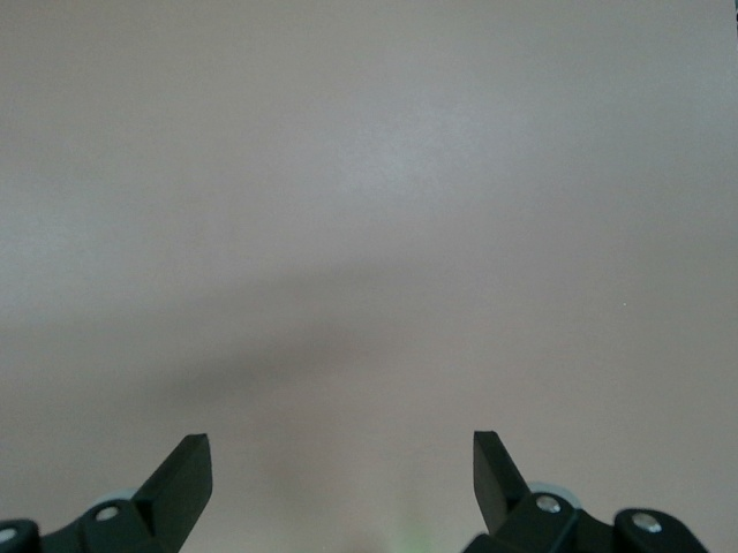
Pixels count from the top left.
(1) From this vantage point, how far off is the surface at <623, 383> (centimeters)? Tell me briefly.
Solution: In camera coordinates, the surface at <623, 383> has a depth of 66.7 cm.
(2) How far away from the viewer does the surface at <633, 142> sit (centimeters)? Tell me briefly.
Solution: The distance from the camera to the surface at <633, 142> is 61.1 cm.
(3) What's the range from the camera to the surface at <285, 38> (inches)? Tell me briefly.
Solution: Along the camera's viewing axis, the surface at <285, 38> is 22.7 in out.
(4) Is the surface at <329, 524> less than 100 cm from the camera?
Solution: yep
